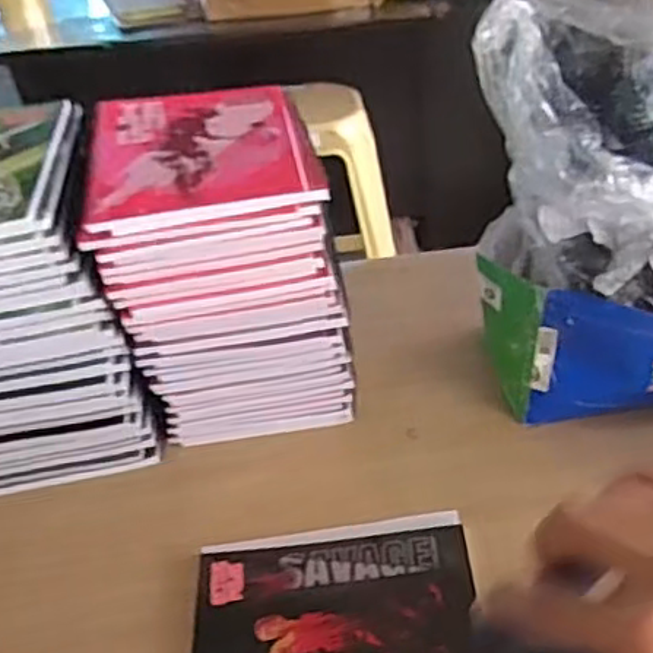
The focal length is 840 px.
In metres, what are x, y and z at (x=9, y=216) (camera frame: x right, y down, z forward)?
(-0.208, -0.069, 0.630)

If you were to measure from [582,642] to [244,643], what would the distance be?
364 mm

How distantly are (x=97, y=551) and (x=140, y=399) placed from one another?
0.421 ft

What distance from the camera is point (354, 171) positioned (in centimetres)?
215.4

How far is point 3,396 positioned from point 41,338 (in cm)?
7.1

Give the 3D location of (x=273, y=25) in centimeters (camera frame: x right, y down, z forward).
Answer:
(-11.3, -74.2, 230.0)

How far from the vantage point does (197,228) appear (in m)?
0.63

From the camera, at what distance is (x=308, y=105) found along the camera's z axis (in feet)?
7.29

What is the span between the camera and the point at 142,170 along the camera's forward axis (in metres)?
0.67

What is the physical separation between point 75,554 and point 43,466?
0.11 meters

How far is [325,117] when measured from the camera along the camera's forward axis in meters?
2.15

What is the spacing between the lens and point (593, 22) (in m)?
0.65

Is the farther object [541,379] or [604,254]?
[541,379]

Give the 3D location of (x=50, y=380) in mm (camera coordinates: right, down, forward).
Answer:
(-213, 47, 713)

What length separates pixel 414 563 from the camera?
1.986 feet

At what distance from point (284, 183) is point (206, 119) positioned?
5.50 inches

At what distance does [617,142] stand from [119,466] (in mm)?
489

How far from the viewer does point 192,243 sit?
0.64m

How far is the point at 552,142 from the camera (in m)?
0.56

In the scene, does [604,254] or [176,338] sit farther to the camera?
[176,338]
